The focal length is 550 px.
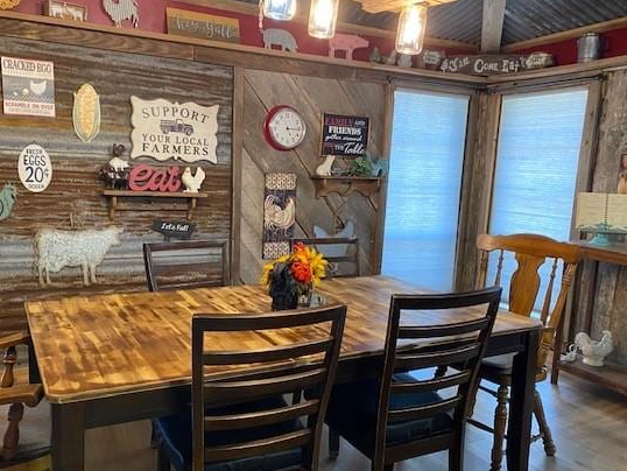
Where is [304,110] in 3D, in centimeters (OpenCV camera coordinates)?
(-6, -87, 390)

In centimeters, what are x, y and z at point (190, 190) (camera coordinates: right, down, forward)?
(-78, -28, 352)

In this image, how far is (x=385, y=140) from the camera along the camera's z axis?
4219 mm

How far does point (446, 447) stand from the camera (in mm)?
1961

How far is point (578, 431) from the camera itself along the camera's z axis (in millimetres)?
2891

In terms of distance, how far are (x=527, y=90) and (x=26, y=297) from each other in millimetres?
3740

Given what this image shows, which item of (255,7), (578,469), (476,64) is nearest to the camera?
(578,469)

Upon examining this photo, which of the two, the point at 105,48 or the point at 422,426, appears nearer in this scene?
the point at 422,426

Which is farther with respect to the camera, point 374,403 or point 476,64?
point 476,64

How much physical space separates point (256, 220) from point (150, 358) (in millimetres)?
2244

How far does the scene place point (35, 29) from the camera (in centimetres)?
302

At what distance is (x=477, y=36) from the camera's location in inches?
177

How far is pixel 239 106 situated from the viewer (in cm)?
365

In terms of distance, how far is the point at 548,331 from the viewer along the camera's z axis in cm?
242

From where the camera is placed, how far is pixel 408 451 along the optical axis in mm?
1880

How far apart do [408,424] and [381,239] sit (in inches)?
97.4

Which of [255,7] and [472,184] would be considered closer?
[255,7]

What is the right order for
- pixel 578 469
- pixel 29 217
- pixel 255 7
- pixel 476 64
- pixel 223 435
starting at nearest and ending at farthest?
pixel 223 435 → pixel 578 469 → pixel 29 217 → pixel 255 7 → pixel 476 64

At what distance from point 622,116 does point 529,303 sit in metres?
1.76

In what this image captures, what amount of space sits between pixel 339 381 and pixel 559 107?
10.4 feet

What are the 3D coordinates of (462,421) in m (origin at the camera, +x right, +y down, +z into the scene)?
(0.53, 0.67, 1.96)

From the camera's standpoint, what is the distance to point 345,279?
295 cm

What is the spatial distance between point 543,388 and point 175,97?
2945 mm
